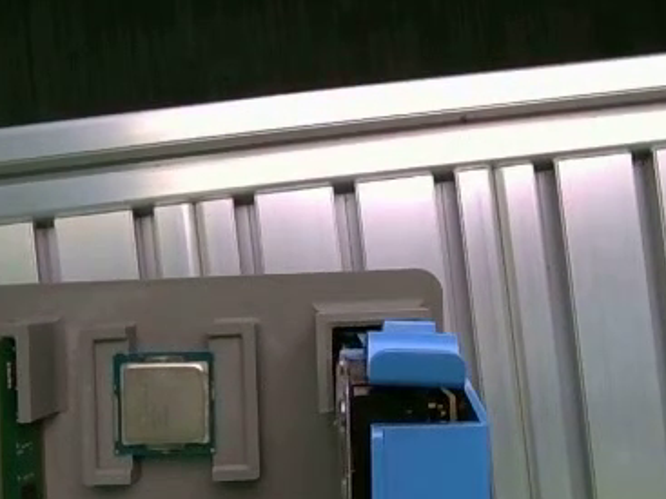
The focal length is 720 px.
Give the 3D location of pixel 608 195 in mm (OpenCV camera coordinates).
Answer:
(109, -21, 281)

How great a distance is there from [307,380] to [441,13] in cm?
92.2

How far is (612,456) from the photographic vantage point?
27.4cm

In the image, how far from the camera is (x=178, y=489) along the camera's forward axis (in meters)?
0.268

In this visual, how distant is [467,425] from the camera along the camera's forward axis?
0.399 ft

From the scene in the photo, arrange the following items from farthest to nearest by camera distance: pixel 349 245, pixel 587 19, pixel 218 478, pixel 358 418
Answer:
pixel 587 19 → pixel 349 245 → pixel 218 478 → pixel 358 418

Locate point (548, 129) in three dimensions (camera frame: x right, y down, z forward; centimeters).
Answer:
(8.6, -4.7, 28.4)

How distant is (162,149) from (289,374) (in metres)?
0.101

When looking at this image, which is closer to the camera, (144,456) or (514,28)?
(144,456)

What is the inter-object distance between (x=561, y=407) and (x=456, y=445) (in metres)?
0.172

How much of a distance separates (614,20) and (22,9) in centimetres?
88.7

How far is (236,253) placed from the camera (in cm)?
28.1

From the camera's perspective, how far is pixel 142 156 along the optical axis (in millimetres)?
288

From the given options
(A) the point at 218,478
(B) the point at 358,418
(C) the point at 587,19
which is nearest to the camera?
(B) the point at 358,418

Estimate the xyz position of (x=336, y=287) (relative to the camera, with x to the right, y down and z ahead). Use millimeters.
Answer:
(2, 15, 274)

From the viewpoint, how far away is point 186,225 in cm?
28.3

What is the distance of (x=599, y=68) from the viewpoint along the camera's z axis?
0.930 feet

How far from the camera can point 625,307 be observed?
0.278 metres

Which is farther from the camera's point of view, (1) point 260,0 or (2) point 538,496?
(1) point 260,0

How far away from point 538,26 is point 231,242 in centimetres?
93.0

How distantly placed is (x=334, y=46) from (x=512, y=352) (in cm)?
87.6

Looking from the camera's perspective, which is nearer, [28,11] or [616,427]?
[616,427]

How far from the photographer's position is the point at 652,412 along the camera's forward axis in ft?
0.902
